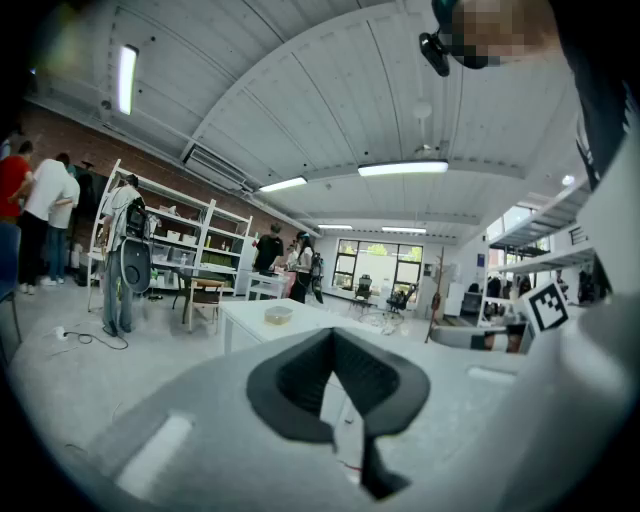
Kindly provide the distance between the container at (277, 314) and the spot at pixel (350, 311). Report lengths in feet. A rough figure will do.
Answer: Approx. 13 ft
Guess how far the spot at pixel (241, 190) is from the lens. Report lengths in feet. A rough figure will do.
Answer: Approx. 11 ft
